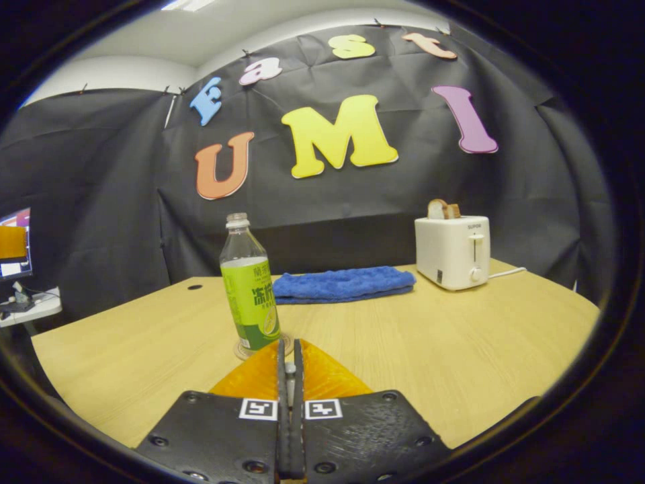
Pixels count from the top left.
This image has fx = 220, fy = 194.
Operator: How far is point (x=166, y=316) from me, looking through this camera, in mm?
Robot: Point (x=166, y=316) sits about 411 millimetres away.
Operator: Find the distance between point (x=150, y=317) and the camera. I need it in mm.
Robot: 398 millimetres or so.
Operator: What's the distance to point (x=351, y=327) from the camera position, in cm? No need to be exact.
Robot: Estimated at 34 centimetres.
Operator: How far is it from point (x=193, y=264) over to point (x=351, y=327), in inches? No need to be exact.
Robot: roughly 36 inches
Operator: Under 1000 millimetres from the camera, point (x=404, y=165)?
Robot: Yep.
